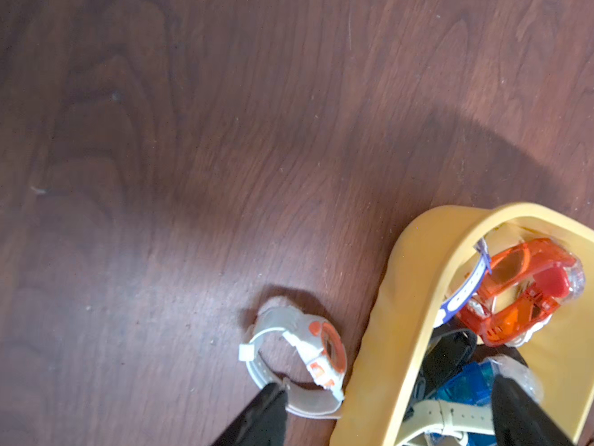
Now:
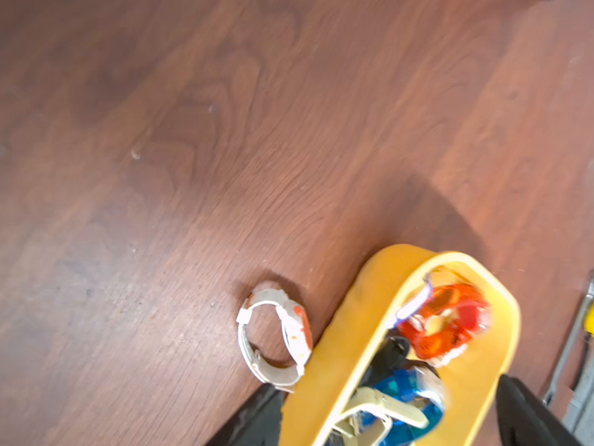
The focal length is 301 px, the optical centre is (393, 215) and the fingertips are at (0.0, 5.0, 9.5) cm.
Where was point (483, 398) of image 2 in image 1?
[592, 371]
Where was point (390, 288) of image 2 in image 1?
[426, 279]
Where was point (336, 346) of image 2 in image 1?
[376, 360]
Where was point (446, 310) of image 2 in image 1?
[516, 281]
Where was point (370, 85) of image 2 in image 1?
out of view
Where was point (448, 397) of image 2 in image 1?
[539, 383]
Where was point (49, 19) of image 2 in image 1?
out of view
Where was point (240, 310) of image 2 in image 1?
[242, 345]
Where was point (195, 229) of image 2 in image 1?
[156, 261]
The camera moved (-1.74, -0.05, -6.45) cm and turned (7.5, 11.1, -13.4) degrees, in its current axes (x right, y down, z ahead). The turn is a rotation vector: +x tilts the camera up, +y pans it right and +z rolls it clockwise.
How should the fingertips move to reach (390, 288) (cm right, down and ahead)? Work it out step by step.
Same point in image 1: (426, 279)
Lens distortion: small
Corrected for the turn = (426, 279) rotated by (-7.5, -11.1, 13.4) degrees = (347, 321)
Parallax in x = 347 − 390 = -43 px
Pixels from centre = 347 − 393 = -46 px
Depth = (focal length × move right − pixels from centre × move ahead) / parallax = (301 × (-1.74) − (-46) × (-6.45)) / (-43) = (-523.74 − 296.7) / (-43) = -820.44 / (-43) = 19.1 cm
Right of the camera ≈ -0.2 cm
Down from the camera ≈ 4.3 cm
Offset = (right, down, depth) − fingertips = (-0.2, 4.3, 19.1) − (0.0, 5.0, 9.5) = (-0.2, -0.7, 9.6) cm
Between the fingers? no
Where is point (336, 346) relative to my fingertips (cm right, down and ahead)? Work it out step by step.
Same point in image 1: (376, 360)
Lens distortion: small
Corrected for the turn = (376, 360) rotated by (-7.5, -11.1, 13.4) degrees = (270, 403)
Parallax in x = 270 − 336 = -66 px
Pixels from centre = 270 − 393 = -123 px
Depth = (focal length × move right − pixels from centre × move ahead) / parallax = (301 × (-1.74) − (-123) × (-6.45)) / (-66) = (-523.74 − 793.35) / (-66) = -1317.09 / (-66) = 20.0 cm
Right of the camera ≈ -3.8 cm
Down from the camera ≈ 8.1 cm
Offset = (right, down, depth) − fingertips = (-3.8, 8.1, 20.0) − (0.0, 5.0, 9.5) = (-3.8, 3.1, 10.5) cm
Between the fingers? no
